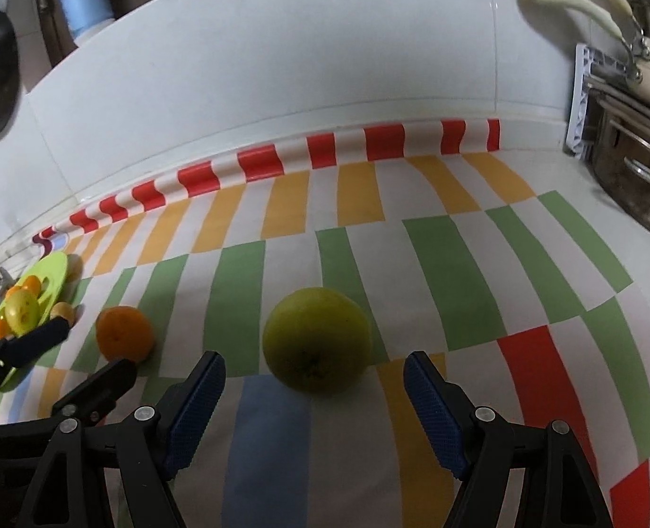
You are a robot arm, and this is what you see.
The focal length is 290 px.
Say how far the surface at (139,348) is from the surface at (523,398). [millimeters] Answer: 220 mm
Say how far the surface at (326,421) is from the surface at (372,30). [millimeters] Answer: 330 mm
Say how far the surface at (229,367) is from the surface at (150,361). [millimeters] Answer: 63 mm
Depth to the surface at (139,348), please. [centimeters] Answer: 14.9 cm
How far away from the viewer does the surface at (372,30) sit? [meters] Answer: 0.222 m
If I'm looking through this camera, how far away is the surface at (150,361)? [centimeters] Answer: 16.2 cm
